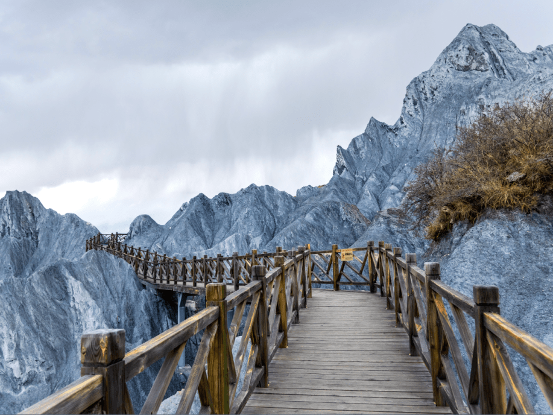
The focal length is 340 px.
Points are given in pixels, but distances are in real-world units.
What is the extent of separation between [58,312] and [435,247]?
59.7 feet

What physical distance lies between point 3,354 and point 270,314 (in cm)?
1699

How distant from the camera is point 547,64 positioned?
3591 cm

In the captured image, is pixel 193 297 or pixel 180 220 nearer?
pixel 193 297

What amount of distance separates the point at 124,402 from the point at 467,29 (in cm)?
4809

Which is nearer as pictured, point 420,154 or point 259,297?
point 259,297

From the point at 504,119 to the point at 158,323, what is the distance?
62.1ft

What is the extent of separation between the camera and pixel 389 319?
6.61m

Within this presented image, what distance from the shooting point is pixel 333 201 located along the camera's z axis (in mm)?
37161

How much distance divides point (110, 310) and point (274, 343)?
57.0 ft

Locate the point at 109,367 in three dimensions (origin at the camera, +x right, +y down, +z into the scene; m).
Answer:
(-0.67, 0.64, 1.36)

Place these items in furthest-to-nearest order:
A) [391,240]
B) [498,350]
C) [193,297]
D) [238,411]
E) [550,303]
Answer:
[391,240]
[193,297]
[550,303]
[238,411]
[498,350]

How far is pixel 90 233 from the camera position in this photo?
39.8 meters

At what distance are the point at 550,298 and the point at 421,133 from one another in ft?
119

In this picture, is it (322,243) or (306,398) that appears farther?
(322,243)

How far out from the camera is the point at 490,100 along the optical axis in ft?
97.6

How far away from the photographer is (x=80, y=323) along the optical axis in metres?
17.9

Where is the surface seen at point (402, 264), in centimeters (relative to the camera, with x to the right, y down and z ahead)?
(186, 84, 510)

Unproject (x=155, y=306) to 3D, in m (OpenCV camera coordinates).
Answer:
(-7.13, 5.84, 20.03)

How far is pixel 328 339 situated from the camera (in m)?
5.67

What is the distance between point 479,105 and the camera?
30074mm

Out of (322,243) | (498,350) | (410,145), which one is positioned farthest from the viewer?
(410,145)

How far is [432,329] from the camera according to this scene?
3464 millimetres
